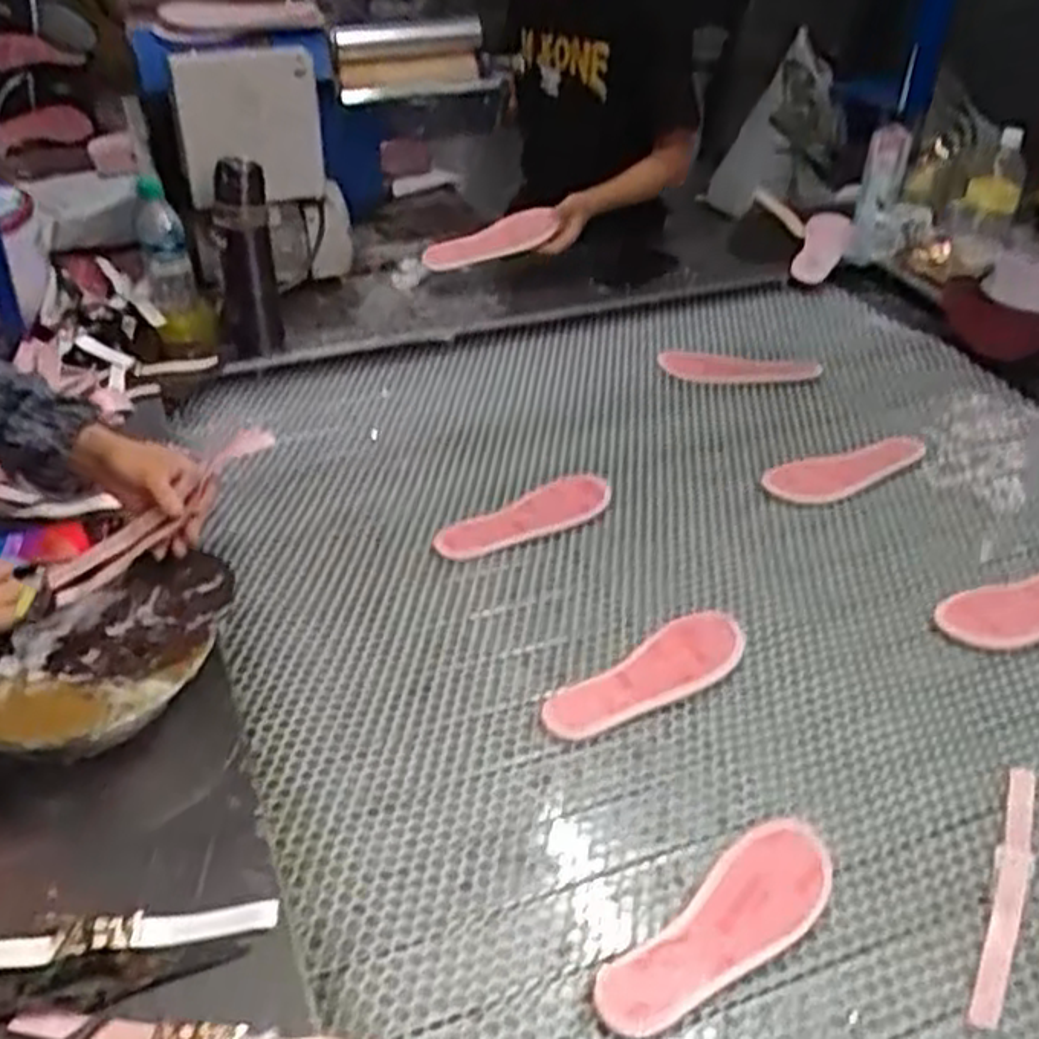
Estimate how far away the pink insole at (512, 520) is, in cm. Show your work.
Edge pixels: (436, 551), (610, 486)
True span ≈ 22.0 cm
Span in the image = sqrt((610 - 436)^2 + (551 - 486)^2) = 186 px
Focal length ≈ 1030 px
Distance = focal length * true span / span in the image = 1030 * 22.0 / 186 = 121.8 cm
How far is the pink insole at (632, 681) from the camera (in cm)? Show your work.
Edge pixels: (548, 733), (739, 624)
True span ≈ 21.4 cm
Span in the image = sqrt((739 - 548)^2 + (733 - 624)^2) = 220 px
Distance = focal length * true span / span in the image = 1030 * 21.4 / 220 = 100.2 cm
